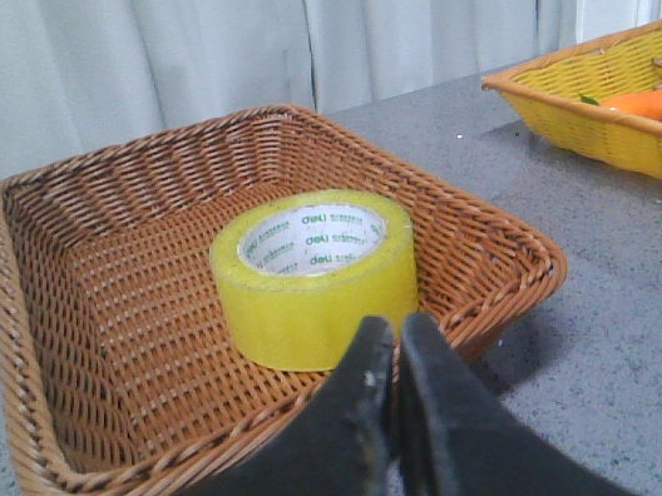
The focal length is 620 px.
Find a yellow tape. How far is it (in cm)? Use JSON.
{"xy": [337, 238], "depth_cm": 36.6}
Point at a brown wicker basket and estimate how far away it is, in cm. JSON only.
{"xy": [134, 401], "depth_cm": 30.9}
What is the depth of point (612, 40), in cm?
62.2
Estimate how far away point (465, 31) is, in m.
0.766
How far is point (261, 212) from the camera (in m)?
0.364
